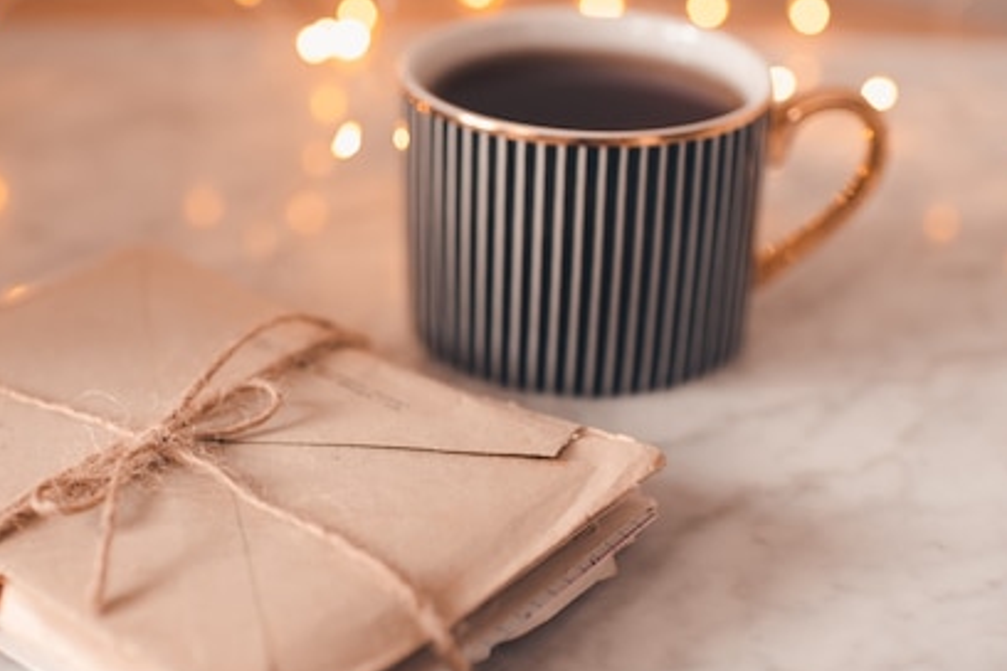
Tell me the distance from the viewpoint to the knotted twine. (in mm) No need to be exact. Leave out the unit.
Answer: 451
Which is the far one, the dark liquid in mug @ x=586, y=90 or pixel x=877, y=627?
Answer: dark liquid in mug @ x=586, y=90
Find the depth of the striped ceramic mug @ x=598, y=196. (in mm) No need to be exact. Leave out the unit.
Answer: 487
What depth does the camera see the mug rim at in mm? No need to be exact. Leave out the unit.
Answer: 541
Is pixel x=371, y=292 or pixel x=67, y=97 the nearer one?
Answer: pixel x=371, y=292
What's the camera's distance to pixel x=830, y=262 in mm? No need to be exact. Leave out the unit.
Answer: 577
